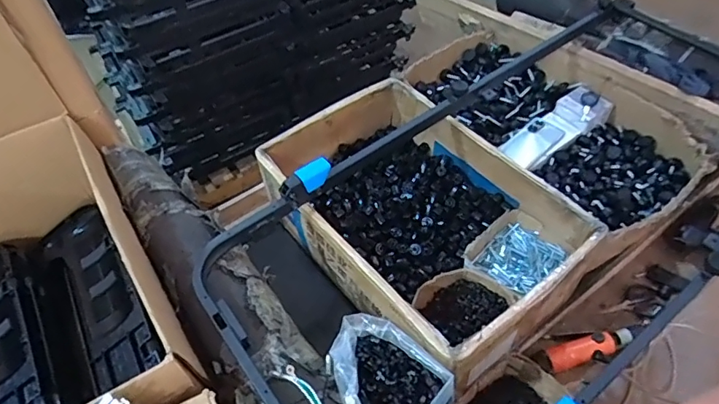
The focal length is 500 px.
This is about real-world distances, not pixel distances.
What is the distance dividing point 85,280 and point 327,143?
515 mm

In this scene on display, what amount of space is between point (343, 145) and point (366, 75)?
3.961 feet

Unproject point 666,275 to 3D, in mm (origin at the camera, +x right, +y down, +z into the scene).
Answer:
(580, 138, 949)

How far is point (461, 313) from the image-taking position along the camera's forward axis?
0.834 metres

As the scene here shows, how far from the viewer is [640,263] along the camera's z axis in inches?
38.36

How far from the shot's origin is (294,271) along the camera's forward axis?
1.015 meters

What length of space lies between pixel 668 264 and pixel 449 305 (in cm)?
46.2

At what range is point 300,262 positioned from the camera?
3.331 feet

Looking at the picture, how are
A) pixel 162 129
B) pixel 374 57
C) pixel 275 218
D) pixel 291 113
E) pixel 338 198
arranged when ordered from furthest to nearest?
pixel 374 57 → pixel 291 113 → pixel 162 129 → pixel 338 198 → pixel 275 218

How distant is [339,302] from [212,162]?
114.1cm

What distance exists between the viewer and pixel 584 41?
112.5 cm

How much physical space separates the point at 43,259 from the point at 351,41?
1784 millimetres

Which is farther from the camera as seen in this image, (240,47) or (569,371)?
(240,47)

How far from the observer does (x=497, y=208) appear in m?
0.938

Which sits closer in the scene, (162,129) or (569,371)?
(569,371)

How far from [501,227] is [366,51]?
1609 mm

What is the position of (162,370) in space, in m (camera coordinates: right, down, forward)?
(-0.225, 0.191, 0.572)

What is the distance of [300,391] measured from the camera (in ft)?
2.048

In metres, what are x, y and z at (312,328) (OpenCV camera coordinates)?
(-0.095, 0.256, 1.019)

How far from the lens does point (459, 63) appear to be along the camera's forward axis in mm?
1230

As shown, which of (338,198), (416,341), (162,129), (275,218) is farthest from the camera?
(162,129)

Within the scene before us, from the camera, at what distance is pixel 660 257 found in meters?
0.974
